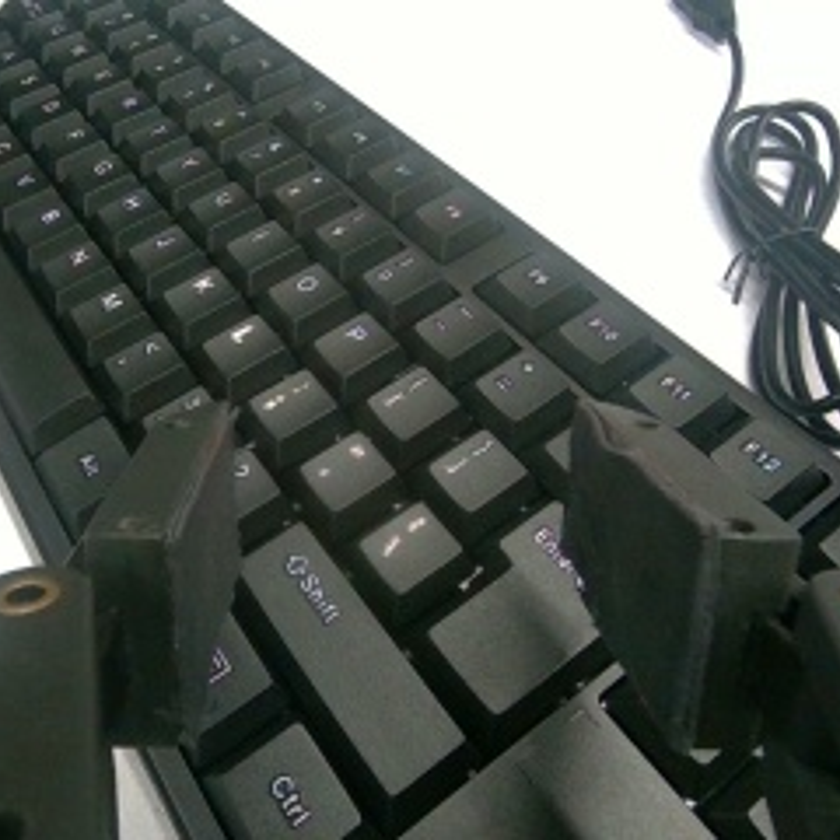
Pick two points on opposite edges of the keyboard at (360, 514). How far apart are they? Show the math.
True span ~ 12.9 cm
Opposite edges: (158, 782), (559, 251)
Span in the image = sqrt((559 - 158)**2 + (782 - 251)**2) = 665 px
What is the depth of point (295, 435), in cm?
14.5
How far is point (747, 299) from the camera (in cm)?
18.7
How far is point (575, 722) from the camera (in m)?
0.11
